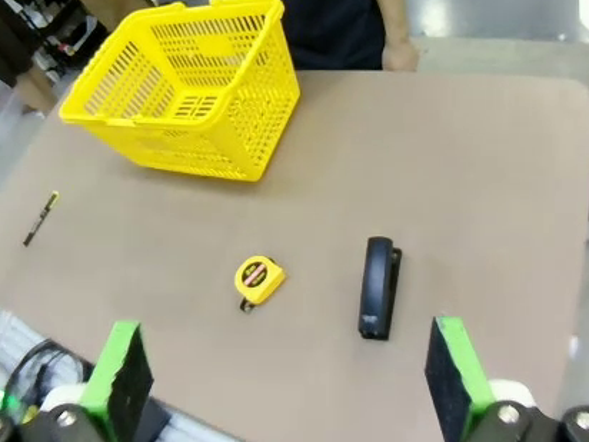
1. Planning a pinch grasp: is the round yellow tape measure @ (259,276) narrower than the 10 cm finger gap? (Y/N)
Y.
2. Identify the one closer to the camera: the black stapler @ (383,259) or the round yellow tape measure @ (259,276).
The black stapler.
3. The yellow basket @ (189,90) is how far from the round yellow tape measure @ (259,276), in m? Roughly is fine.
Approximately 0.46 m.
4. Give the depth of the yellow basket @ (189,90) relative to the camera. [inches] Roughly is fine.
Approximately 39 in.
